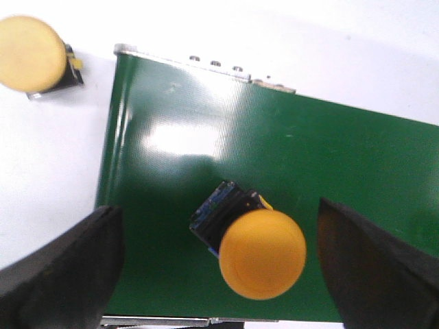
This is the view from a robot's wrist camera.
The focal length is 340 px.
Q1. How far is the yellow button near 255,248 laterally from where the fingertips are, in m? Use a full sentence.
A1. The off-center distance of the yellow button near 255,248 from the gripper centerline is 0.015 m to the right.

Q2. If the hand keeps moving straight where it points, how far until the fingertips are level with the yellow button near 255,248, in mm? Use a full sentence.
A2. Along the gripper's pointing direction, the yellow button near 255,248 lies ahead of the fingertips by 14 mm.

